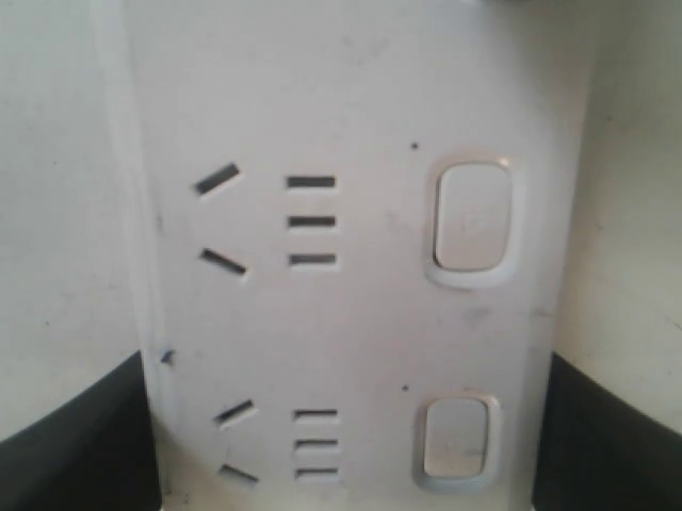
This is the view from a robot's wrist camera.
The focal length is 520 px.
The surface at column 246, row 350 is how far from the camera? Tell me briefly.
Its depth is about 6.9 cm.
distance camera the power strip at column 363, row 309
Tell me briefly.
I'd say 6.7 cm.
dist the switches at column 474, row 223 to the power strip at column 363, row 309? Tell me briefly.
1.8 cm or so.
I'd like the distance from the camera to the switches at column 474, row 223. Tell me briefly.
Looks like 6.4 cm.
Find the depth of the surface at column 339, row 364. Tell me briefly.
Estimated at 6.9 cm.
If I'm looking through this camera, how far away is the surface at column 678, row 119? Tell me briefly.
Approximately 9.4 cm.
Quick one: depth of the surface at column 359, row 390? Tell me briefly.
Its depth is about 7.2 cm.
